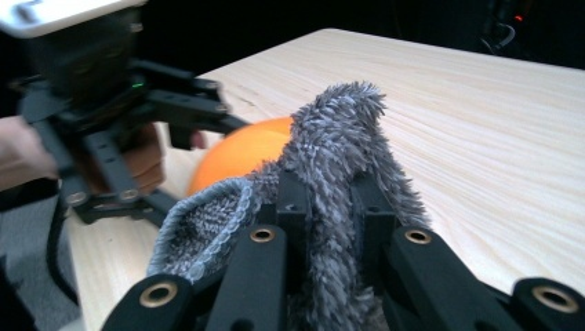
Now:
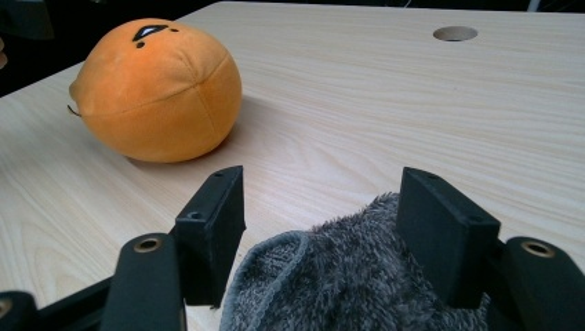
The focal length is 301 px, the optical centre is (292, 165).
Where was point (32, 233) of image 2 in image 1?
hidden
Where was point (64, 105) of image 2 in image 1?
hidden
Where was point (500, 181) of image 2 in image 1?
out of view
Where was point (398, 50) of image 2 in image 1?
[548, 120]
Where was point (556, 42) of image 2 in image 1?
out of view
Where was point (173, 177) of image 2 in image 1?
hidden
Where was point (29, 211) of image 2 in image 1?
hidden
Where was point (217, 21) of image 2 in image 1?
[328, 50]
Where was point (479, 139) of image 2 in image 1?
out of view
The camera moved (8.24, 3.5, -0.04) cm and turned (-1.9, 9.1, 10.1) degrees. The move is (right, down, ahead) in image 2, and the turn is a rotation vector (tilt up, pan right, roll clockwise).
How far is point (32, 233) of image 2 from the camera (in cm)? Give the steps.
In image 1: hidden, so can't triangulate
Estimated depth ≈ 23.2 cm
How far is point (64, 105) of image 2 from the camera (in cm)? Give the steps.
In image 1: hidden, so can't triangulate
Estimated depth ≈ 40.8 cm
